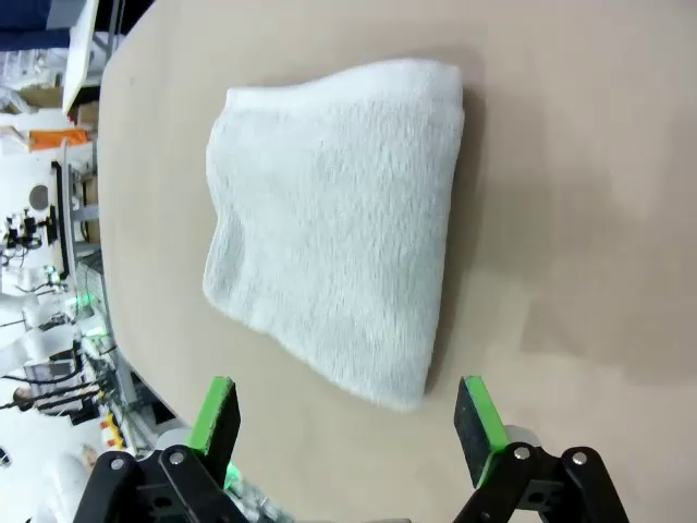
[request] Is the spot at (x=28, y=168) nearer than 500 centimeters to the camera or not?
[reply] Yes.
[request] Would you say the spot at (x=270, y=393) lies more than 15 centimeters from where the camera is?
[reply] Yes.
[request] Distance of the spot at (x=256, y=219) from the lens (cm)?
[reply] ~24.7 centimeters.
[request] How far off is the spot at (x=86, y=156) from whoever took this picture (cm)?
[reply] ~349.4 centimeters.
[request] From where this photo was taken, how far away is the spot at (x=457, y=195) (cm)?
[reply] ~17.8 centimeters.
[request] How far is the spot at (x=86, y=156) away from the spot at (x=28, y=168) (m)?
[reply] ~0.701 meters.
